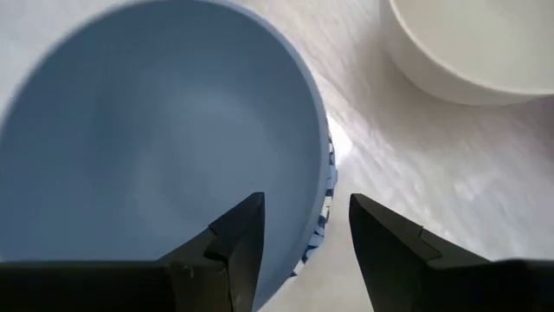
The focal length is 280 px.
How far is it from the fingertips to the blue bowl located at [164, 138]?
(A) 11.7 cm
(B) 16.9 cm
(A) 11.7 cm
